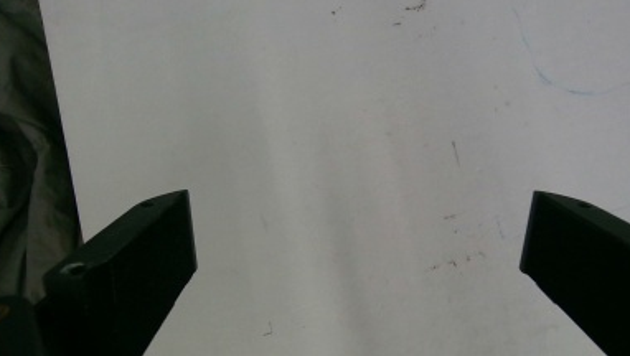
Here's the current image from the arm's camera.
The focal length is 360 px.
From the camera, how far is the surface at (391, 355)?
20.7 cm
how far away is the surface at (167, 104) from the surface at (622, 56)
28.8 cm
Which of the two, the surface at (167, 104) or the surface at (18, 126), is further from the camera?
the surface at (18, 126)
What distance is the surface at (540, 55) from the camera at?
22.1 cm
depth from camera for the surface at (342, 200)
21.9 cm
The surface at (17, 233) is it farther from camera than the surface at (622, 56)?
yes
